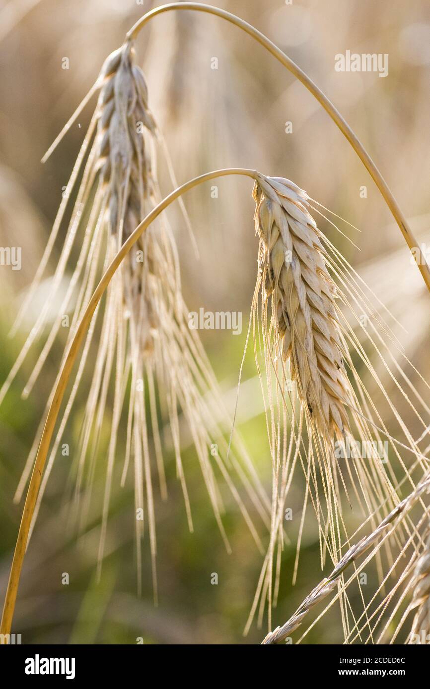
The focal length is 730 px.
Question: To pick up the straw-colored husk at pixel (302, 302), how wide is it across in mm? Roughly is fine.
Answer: 17 mm

